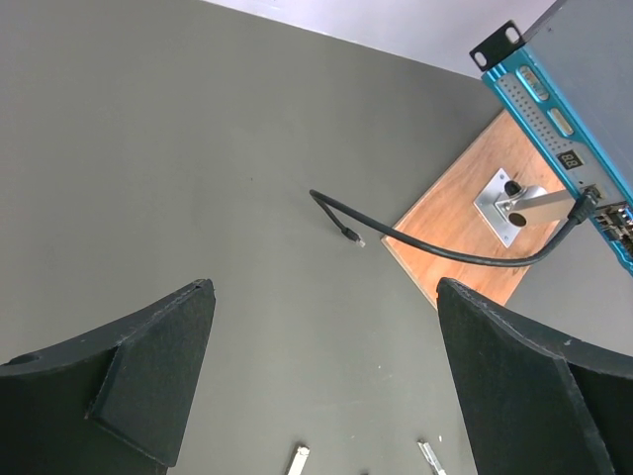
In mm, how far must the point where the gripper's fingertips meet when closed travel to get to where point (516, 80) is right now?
252

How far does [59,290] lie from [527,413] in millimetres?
434

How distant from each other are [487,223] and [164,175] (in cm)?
49.0

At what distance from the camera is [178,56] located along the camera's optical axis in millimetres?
473

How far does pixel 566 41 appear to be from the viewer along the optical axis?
290 millimetres

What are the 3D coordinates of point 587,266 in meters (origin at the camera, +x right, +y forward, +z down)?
(0.514, 0.738, 0.055)

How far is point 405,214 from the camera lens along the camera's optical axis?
0.574 m

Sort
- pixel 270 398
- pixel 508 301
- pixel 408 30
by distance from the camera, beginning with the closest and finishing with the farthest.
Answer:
1. pixel 270 398
2. pixel 408 30
3. pixel 508 301

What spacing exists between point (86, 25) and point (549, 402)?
1.810 ft

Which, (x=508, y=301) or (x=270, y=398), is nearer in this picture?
(x=270, y=398)

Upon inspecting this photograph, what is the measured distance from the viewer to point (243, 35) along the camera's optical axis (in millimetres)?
515

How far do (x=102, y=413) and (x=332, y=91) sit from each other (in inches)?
21.46

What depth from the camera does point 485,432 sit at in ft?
0.339

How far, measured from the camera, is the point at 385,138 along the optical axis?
22.97 inches

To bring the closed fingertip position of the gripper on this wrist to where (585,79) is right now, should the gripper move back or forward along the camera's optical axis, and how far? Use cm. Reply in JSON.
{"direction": "forward", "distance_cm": 14.3}

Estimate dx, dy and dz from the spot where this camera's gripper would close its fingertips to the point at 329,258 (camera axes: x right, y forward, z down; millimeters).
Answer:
(10, 365, 8)

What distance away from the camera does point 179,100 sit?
465mm

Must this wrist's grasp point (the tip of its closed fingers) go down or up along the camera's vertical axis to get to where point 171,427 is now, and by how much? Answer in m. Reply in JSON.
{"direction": "down", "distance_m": 0.036}

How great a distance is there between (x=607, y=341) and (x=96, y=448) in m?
0.893

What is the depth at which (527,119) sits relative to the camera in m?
0.312

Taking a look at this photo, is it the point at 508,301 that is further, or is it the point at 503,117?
the point at 503,117

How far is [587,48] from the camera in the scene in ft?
0.980

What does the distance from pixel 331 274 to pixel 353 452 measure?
0.226 m

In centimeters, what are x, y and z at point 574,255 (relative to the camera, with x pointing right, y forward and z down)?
(47.8, 72.4, 3.4)

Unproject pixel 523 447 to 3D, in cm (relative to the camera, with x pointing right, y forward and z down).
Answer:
(4.4, 8.3, 4.5)

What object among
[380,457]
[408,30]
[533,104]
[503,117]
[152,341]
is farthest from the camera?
[503,117]

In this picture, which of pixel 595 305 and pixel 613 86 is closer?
pixel 613 86
